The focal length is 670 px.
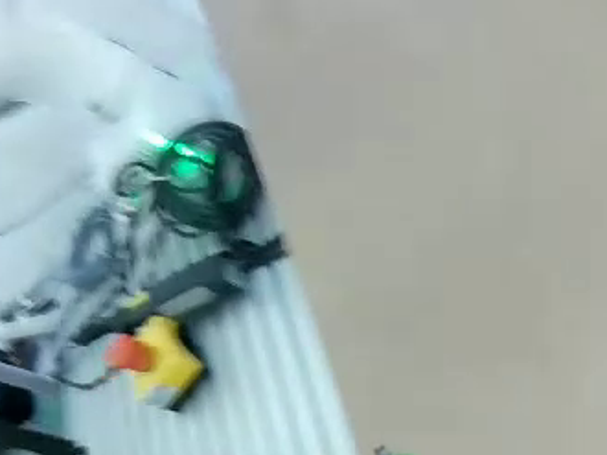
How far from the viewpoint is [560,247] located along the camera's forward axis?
376 millimetres

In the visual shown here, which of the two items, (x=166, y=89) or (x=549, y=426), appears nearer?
(x=549, y=426)

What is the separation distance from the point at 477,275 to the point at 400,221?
2.97 inches

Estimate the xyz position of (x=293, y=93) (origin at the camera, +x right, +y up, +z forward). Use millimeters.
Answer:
(-7, 120, 579)

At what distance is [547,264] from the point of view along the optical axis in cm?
37.7

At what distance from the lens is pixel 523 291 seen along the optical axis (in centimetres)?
38.1

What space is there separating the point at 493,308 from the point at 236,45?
16.00 inches

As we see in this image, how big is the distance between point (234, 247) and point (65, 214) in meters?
0.485

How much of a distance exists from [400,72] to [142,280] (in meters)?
0.462

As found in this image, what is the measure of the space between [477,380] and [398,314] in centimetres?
7.6

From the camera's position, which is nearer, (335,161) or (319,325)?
(319,325)

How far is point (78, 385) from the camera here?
0.878 m

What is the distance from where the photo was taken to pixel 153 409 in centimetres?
76.2

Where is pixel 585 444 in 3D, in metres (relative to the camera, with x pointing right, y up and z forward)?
(0.157, -0.112, 0.322)

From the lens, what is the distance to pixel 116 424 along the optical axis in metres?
0.787

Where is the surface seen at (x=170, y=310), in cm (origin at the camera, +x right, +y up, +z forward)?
(-15.4, -9.5, 74.5)

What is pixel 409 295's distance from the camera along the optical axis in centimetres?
43.2

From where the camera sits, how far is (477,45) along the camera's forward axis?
1.534 ft

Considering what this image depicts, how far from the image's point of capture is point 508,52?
0.448 meters

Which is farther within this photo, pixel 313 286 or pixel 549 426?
pixel 313 286

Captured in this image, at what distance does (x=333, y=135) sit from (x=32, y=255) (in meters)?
0.791

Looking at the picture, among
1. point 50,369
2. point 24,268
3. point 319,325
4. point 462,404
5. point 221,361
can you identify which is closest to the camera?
point 462,404

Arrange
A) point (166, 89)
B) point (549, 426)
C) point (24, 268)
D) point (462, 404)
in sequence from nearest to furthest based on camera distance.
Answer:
point (549, 426) → point (462, 404) → point (166, 89) → point (24, 268)
